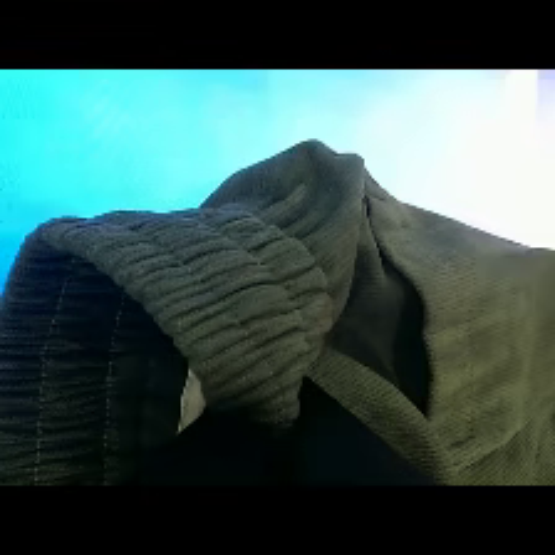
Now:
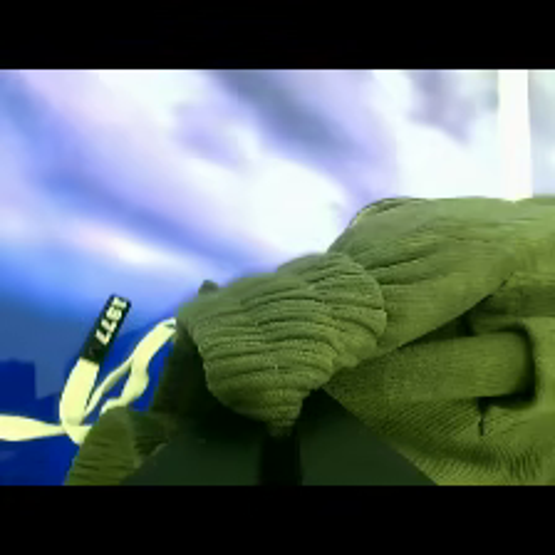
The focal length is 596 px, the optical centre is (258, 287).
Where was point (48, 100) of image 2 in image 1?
out of view
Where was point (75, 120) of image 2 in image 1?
out of view
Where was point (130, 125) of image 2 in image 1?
out of view
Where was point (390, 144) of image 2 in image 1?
out of view
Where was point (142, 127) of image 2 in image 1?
out of view
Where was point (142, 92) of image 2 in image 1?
out of view
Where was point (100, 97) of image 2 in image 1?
out of view
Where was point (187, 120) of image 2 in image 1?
out of view
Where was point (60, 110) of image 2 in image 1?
out of view
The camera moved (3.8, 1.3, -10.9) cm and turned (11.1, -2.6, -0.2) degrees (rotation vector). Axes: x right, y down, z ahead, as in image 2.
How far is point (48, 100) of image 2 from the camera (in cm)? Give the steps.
In image 1: out of view, so can't triangulate
Depth by eye ≈ 34.7 cm
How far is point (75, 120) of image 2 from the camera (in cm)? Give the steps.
In image 1: out of view, so can't triangulate
Depth by eye ≈ 35.1 cm
